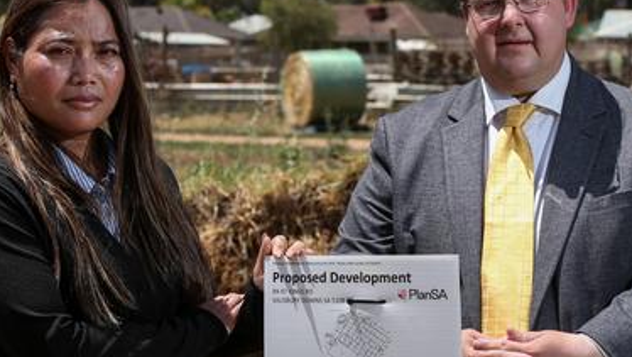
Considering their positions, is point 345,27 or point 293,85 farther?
point 345,27

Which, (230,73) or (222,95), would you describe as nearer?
(222,95)

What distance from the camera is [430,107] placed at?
124 inches

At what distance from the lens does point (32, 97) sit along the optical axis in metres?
2.74

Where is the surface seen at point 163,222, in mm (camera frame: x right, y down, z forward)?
(-346, 99, 2861)

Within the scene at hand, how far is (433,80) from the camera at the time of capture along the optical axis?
3483cm

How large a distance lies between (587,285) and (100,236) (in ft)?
3.49

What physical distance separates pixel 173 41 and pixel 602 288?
186 feet

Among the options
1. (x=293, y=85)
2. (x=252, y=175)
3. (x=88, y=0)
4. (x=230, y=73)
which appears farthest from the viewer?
(x=230, y=73)

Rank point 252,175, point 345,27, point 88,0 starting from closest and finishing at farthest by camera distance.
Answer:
point 88,0 < point 252,175 < point 345,27

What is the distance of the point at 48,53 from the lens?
8.93 ft

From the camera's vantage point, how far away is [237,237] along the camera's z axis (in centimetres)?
675

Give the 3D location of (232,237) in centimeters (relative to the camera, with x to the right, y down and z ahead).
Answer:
(-45, 31, 673)

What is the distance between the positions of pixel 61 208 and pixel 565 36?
1235mm

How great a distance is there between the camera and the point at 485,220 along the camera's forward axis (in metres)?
2.90

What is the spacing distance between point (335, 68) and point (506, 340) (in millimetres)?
21295

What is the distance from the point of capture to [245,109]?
27.6 metres

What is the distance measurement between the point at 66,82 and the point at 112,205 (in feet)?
0.98

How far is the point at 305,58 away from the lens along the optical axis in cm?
2426

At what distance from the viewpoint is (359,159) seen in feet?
22.2

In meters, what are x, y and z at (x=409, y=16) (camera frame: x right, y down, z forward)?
(5.26, -9.10, 70.60)

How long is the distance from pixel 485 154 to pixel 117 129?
2.85 ft
